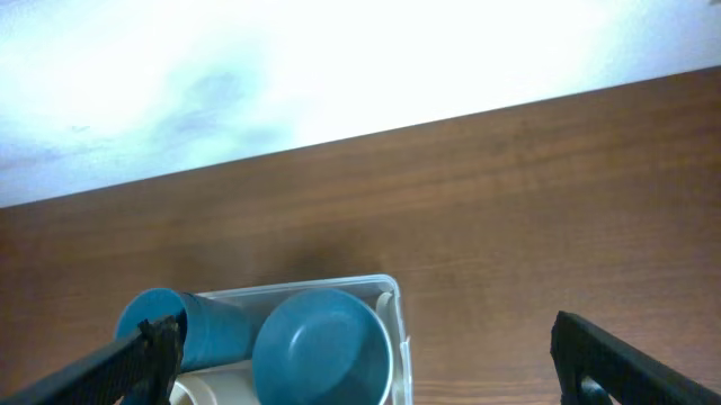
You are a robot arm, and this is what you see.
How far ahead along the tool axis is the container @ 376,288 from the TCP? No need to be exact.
29 centimeters in the pointing direction.

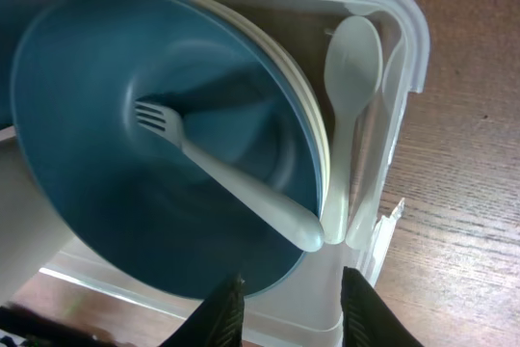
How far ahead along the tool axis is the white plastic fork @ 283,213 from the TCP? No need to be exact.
5 centimeters in the pointing direction.

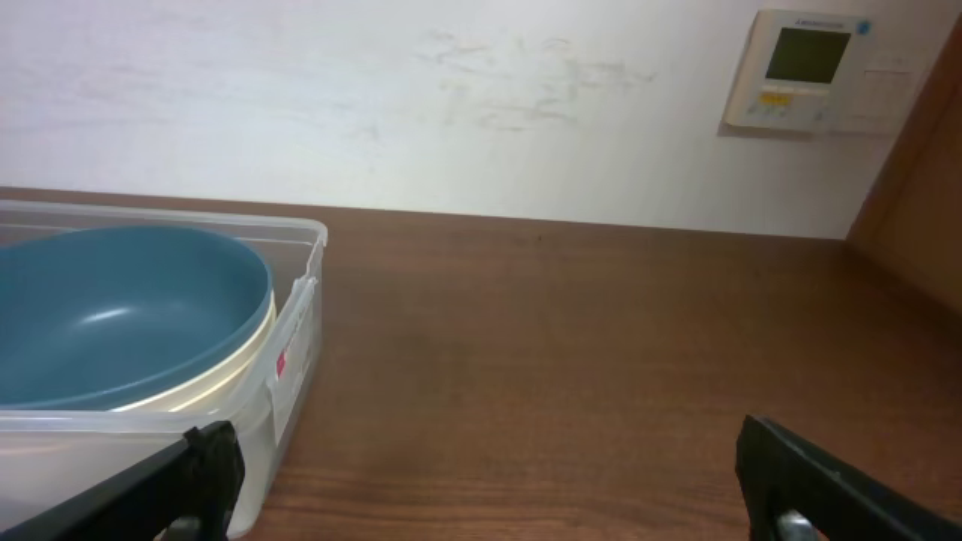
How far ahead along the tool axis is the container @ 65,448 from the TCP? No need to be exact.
7 centimeters in the pointing direction.

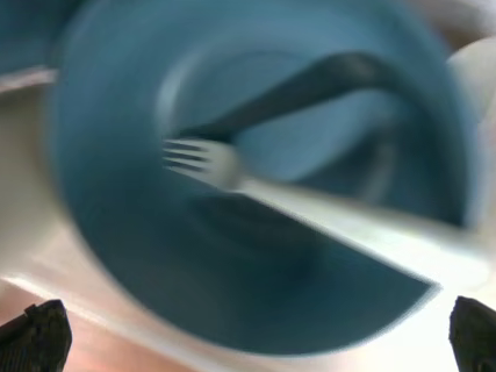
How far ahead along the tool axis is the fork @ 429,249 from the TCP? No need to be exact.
4 centimeters in the pointing direction.

